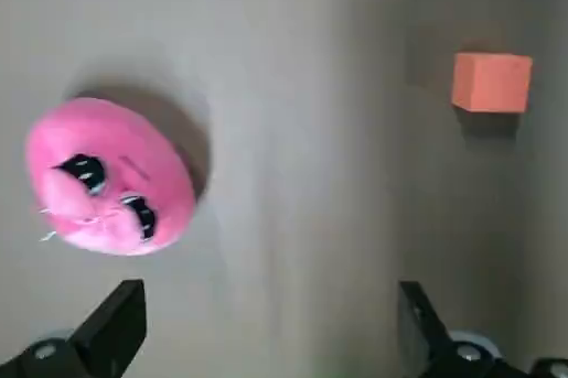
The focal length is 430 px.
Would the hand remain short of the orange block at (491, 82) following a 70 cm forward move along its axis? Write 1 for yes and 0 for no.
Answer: 0
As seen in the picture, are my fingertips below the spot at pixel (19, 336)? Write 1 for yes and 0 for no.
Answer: 0
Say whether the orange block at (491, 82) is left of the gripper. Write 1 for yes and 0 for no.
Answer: 0
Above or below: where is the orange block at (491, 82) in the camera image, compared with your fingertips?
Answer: above
